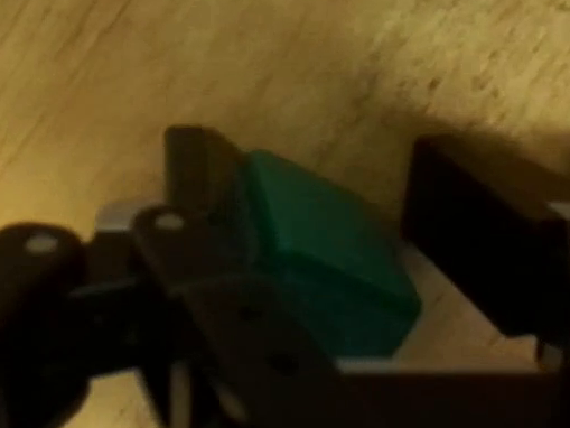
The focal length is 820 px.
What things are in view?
A green block, the dark fingers and linkages of a gripper, and a wood-grain surface.
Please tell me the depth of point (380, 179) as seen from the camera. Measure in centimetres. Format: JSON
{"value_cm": 18}
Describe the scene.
A dark robotic gripper is positioned around a green block on a light wood-grain surface. The block sits between the two fingers, nearer the left one. The picture is dim and somewhat blurry.
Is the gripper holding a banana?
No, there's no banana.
